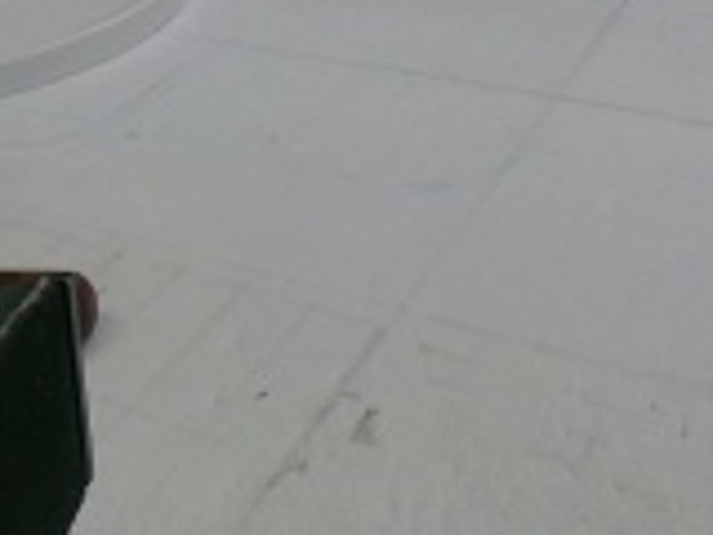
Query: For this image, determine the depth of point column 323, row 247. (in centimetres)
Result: 25.9 centimetres
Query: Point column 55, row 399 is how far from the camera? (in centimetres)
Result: 9.2 centimetres
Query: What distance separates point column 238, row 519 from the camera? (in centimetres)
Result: 18.5 centimetres
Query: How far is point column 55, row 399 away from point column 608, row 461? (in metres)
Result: 0.131 metres
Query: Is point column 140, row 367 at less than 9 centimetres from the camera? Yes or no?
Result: no
